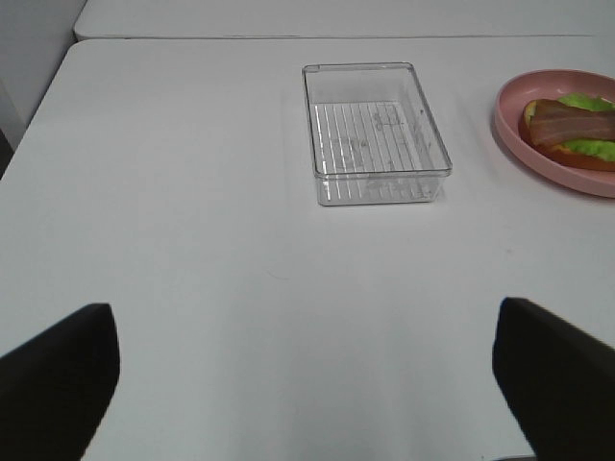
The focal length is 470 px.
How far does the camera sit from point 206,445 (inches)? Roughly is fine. Somewhere near 13in.
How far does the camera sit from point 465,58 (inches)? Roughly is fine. Somewhere near 26in.
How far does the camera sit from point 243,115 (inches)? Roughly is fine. Somewhere near 23in.
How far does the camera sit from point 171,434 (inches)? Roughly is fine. Somewhere near 13in.
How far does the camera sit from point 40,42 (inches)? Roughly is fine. Somewhere near 23in.
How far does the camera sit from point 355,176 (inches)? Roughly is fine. Somewhere near 18in.
